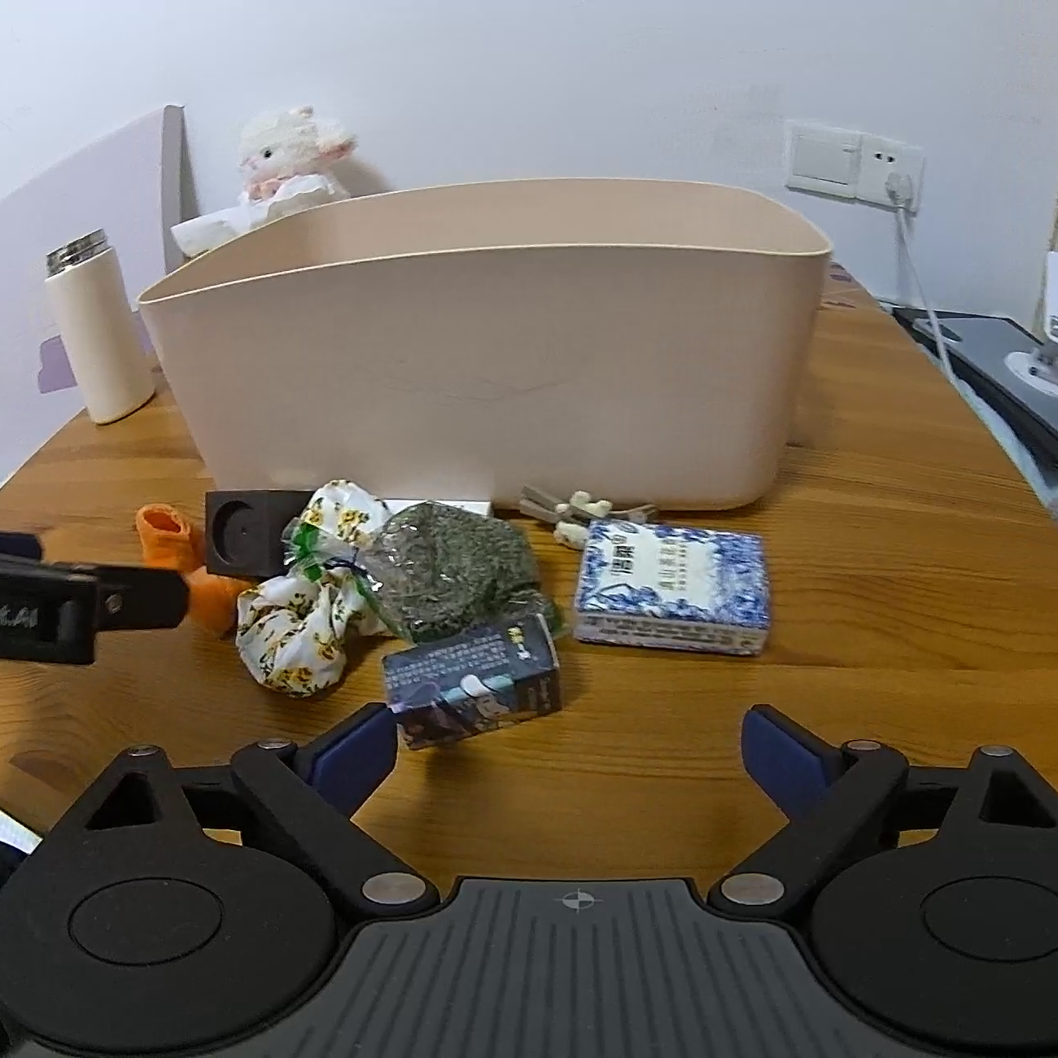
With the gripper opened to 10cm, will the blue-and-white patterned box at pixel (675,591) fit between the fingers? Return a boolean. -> true
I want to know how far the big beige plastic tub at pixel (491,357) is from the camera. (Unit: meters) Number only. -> 0.195
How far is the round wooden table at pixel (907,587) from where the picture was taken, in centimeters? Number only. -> 22.0
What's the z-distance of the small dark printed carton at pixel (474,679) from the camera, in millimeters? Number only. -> 168
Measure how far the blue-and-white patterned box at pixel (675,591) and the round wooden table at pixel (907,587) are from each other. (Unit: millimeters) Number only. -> 106
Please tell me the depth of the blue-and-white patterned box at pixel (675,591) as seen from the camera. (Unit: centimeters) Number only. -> 19.2
